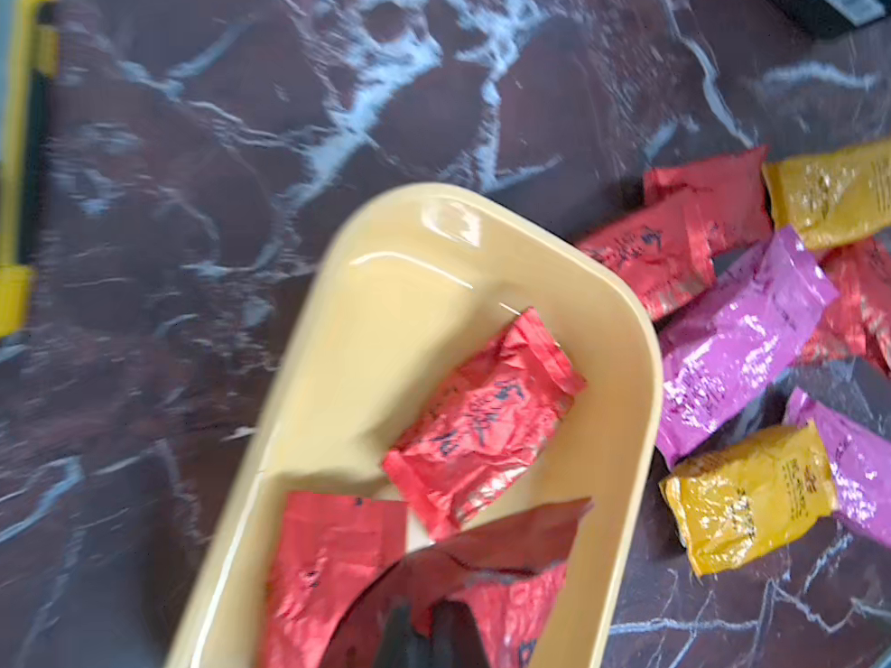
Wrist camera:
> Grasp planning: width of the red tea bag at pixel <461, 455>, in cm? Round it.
5 cm or so.
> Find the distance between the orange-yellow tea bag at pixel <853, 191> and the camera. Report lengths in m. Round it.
0.39 m from the camera.
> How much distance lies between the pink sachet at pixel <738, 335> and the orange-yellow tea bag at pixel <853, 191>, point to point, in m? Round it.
Estimated: 0.14 m.
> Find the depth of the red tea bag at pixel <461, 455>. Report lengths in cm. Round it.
27 cm from the camera.
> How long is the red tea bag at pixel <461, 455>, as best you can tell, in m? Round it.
I'd put the red tea bag at pixel <461, 455> at 0.10 m.
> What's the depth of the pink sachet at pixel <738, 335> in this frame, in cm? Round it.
The camera is 33 cm from the pink sachet at pixel <738, 335>.
